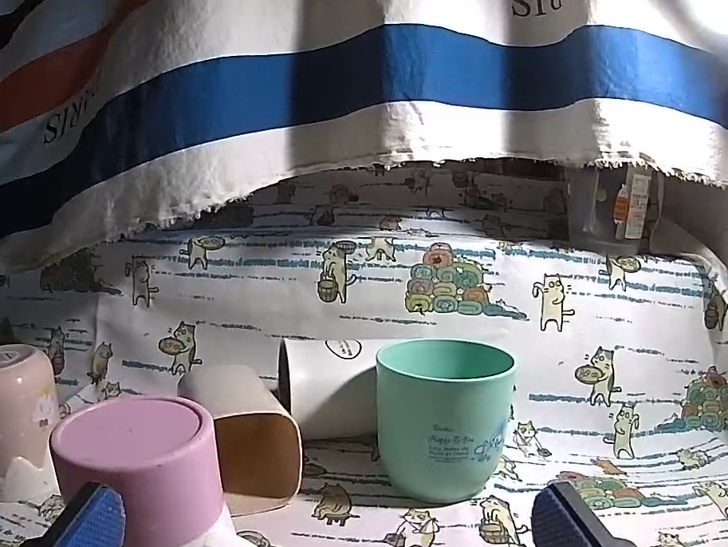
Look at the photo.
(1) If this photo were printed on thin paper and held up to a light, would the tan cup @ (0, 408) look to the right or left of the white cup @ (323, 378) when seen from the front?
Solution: Left.
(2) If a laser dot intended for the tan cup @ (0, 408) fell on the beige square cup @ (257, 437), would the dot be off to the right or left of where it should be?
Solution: Right.
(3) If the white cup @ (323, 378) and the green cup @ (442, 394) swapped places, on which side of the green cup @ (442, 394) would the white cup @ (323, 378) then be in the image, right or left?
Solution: Right.
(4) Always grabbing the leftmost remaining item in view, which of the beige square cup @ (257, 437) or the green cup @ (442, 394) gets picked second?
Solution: The green cup.
